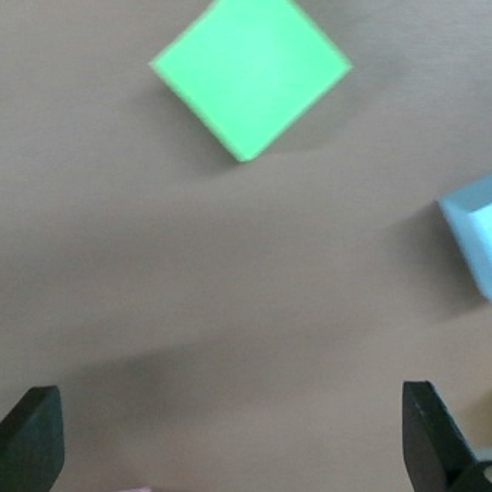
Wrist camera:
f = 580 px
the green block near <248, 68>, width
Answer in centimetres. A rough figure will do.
6 cm
